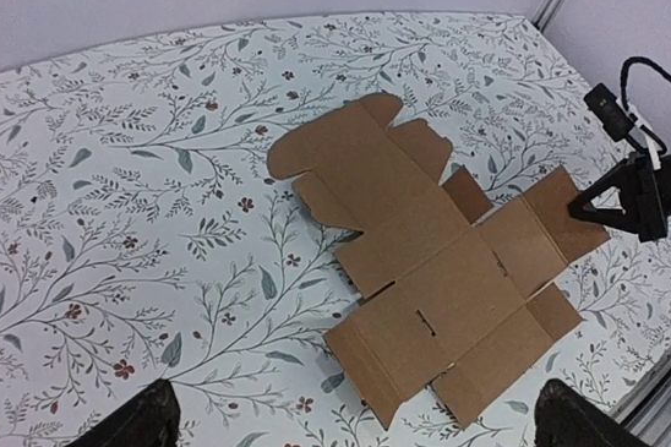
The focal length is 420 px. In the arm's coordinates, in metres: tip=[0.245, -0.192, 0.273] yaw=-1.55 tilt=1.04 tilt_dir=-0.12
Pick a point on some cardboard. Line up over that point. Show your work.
Cardboard: pixel (464, 311)
Where the gripper would land: (280, 431)
Offset right in the picture ≈ 0.165 m
Offset up in the picture ≈ 0.114 m
Picture right, in the arm's axes = (cos(yaw), sin(yaw)) = (cos(-1.55), sin(-1.55)) = (0.021, -1.000)
Picture up, in the arm's axes = (-sin(yaw), cos(yaw)) = (1.000, 0.021)
Move = offset right × picture right + offset up × picture up = 0.165 × (0.021, -1.000) + 0.114 × (1.000, 0.021) = (0.117, -0.163) m
New position = tip + move = (0.245, -0.192) + (0.117, -0.163) = (0.362, -0.355) m
Length of the move = √(0.117² + (-0.163)²) = 0.201 m
Lined up to begin with (within 0.02 m)? 0.201 ≥ 0.02, so no
